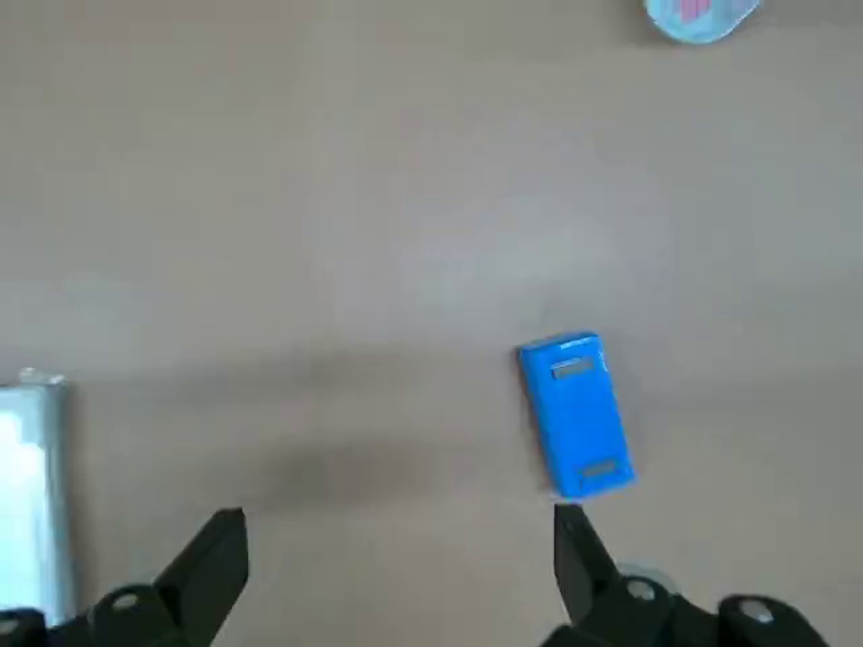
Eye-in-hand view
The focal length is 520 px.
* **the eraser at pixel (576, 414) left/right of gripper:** Right.
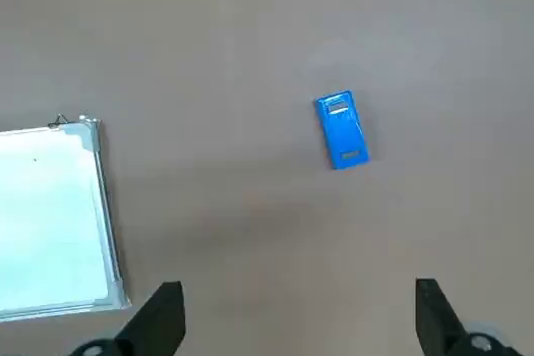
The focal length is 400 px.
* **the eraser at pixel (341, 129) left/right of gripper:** Right.
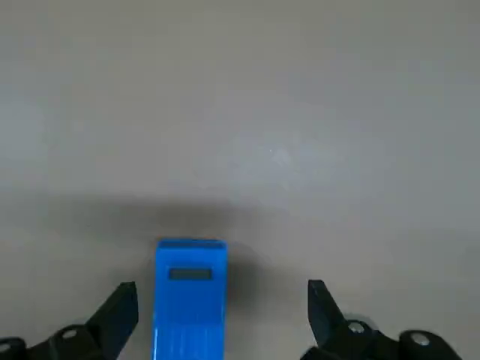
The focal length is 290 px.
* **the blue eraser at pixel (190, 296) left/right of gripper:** Left.
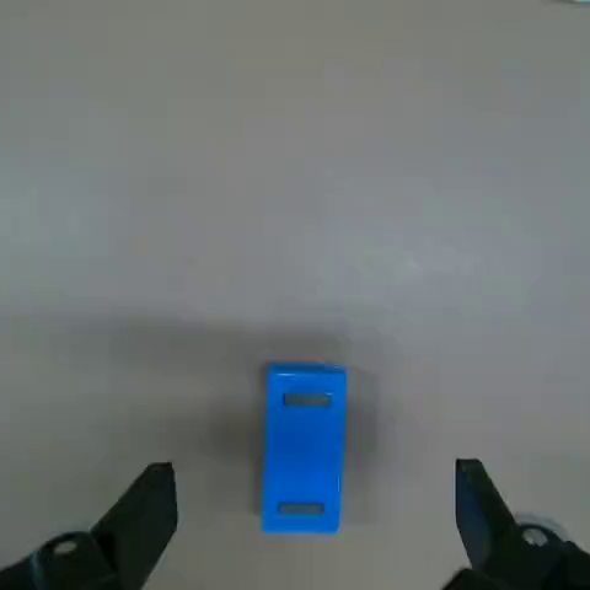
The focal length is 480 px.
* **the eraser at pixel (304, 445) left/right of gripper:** Left.
